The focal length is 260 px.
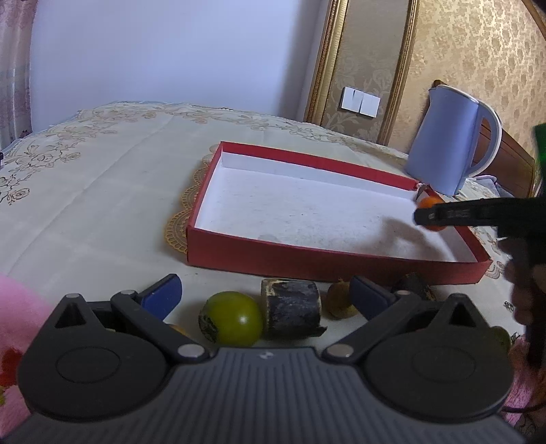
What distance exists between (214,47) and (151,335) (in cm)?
98.7

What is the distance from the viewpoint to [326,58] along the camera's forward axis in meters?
0.780

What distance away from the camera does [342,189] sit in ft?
1.108

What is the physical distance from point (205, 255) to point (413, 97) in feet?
3.989

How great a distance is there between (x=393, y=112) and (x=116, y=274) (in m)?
1.119

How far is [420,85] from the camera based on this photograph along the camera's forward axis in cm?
92.5

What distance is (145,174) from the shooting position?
282mm

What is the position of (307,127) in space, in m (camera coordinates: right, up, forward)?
(0.112, 0.241, 0.661)

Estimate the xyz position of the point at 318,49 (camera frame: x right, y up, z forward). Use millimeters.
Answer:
(191, 611, 779)

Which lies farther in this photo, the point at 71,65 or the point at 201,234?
the point at 71,65

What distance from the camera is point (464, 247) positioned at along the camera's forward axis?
25.1 centimetres

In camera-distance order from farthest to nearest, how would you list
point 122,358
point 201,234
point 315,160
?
point 315,160, point 201,234, point 122,358

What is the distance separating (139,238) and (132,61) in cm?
91.2

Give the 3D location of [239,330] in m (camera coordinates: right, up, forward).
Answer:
(-0.013, -0.057, 0.118)

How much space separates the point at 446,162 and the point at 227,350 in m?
0.563

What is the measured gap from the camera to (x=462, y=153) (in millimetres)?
415

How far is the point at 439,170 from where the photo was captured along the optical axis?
1.471 ft

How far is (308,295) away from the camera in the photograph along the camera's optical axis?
0.133 m

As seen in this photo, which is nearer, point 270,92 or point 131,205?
point 131,205

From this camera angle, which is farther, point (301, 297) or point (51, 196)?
point (51, 196)

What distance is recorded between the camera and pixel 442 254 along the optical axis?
0.253 meters

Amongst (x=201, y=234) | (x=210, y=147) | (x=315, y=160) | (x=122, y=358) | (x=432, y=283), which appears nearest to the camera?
(x=122, y=358)

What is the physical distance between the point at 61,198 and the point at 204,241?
0.188 meters
